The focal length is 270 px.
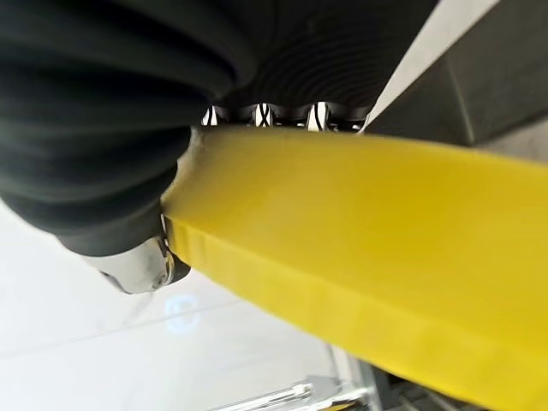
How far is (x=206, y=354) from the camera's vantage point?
46.0 cm

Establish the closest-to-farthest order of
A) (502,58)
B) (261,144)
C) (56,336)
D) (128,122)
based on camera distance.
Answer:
(128,122), (261,144), (502,58), (56,336)

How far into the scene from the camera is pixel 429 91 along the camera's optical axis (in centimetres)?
16.4

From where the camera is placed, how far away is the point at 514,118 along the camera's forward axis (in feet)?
0.412

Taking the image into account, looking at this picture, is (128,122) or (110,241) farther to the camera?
(110,241)

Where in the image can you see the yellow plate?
(368, 256)

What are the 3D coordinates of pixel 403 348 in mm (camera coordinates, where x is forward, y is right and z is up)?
(64, 33, -30)

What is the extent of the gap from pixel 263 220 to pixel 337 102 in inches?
1.75

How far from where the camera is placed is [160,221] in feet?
0.285

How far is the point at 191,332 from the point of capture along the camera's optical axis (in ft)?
1.511

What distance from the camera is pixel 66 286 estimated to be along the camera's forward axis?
44.8 cm

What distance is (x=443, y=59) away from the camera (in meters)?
0.151

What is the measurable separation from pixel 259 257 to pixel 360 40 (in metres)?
0.055

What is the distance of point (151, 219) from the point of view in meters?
0.080

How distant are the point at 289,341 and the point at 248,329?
7.5 centimetres

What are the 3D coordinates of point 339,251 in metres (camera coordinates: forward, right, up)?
(0.068, 0.020, -0.008)

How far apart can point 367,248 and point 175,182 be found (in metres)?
0.063

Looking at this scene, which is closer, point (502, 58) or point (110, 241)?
point (110, 241)
